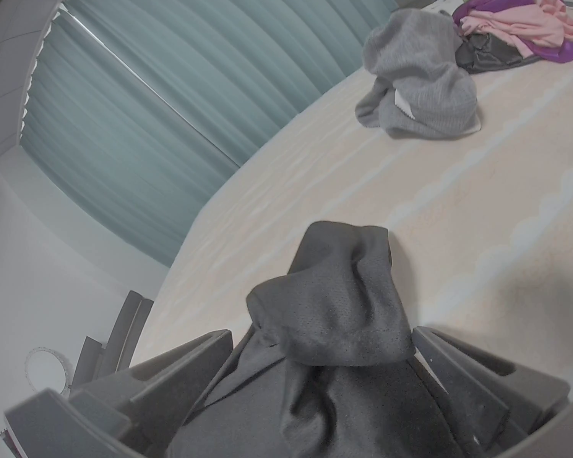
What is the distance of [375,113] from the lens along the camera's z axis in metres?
0.26

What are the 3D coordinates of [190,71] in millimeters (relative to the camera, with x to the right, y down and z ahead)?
(-663, -1018, 1048)

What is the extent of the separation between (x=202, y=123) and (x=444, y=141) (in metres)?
1.51

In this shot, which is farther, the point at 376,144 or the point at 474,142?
the point at 376,144

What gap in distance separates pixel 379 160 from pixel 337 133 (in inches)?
7.23

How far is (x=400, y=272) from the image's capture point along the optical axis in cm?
11.5

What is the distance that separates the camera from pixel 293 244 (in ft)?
0.75

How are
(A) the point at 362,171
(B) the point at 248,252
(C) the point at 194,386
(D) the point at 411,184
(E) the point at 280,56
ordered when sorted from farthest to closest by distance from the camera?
(E) the point at 280,56 → (B) the point at 248,252 → (A) the point at 362,171 → (D) the point at 411,184 → (C) the point at 194,386

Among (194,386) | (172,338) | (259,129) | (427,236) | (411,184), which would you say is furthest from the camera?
(259,129)

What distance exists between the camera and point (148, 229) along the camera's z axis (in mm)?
1900

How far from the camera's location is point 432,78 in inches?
4.79

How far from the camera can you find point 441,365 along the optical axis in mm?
52

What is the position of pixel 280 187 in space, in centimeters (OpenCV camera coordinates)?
(-1.3, -8.2, 38.6)

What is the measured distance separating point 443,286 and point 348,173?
179mm

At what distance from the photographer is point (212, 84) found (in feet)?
3.65

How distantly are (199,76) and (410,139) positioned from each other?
4.779 feet

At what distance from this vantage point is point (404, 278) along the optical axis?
0.11m

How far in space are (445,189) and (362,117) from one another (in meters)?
0.22

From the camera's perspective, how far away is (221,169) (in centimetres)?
150.6

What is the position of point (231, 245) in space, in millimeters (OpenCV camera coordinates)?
(-110, 32, 389)

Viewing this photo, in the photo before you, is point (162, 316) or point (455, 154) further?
point (162, 316)

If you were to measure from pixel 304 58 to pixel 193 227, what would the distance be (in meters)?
1.23

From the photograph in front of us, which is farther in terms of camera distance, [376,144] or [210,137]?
[210,137]
